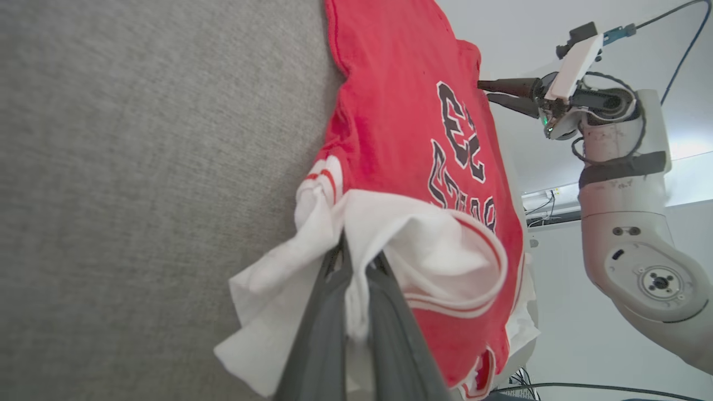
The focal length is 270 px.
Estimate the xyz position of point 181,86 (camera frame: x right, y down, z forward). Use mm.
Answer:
(-56, -34, 87)

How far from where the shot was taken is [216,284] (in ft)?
0.298

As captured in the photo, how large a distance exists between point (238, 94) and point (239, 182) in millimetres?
33

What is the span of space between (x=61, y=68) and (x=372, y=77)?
123 millimetres

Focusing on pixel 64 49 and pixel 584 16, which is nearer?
pixel 64 49

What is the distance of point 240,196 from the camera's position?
0.098m

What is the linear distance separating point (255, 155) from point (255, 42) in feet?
0.149

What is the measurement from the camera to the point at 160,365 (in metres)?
0.079

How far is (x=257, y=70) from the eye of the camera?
4.20 inches

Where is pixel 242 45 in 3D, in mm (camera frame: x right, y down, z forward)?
(-43, -56, 103)

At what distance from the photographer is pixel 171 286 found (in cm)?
8.2

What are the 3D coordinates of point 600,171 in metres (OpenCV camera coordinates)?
(0.274, -0.024, 0.295)

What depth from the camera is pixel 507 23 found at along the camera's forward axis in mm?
557

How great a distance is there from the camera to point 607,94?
268 millimetres

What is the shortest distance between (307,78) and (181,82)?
0.175 ft

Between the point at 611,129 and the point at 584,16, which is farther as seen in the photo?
the point at 584,16

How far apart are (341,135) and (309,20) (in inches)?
2.21

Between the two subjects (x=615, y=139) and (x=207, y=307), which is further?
(x=615, y=139)

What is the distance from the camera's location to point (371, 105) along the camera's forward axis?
145mm

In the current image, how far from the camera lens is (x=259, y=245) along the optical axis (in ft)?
0.334

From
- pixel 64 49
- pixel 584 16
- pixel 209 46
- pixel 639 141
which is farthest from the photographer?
pixel 584 16

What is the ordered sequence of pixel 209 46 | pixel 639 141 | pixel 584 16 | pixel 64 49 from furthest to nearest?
pixel 584 16, pixel 639 141, pixel 209 46, pixel 64 49

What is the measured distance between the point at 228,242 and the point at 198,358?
0.124 feet
